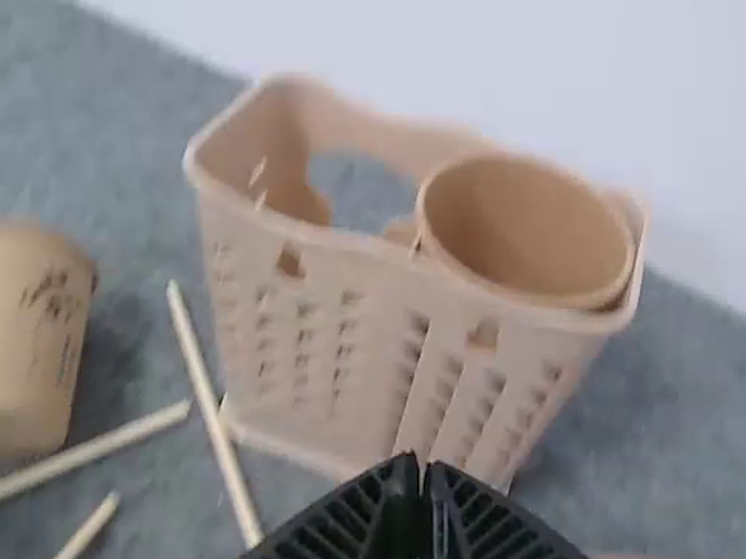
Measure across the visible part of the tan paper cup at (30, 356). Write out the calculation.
True span: about 10.4 cm
Endpoints: (30, 224), (30, 453)
Span in pixels = 453 - 224 = 229 px
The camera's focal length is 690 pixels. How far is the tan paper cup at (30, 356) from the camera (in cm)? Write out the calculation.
Depth = focal length * true span / span in pixels = 690 * 10.4 / 229 = 31.3 cm
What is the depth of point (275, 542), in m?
0.100
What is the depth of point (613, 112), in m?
0.412
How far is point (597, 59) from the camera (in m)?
0.396
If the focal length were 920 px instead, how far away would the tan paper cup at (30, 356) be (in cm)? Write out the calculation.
Depth = focal length * true span / span in pixels = 920 * 10.4 / 229 = 41.8 cm
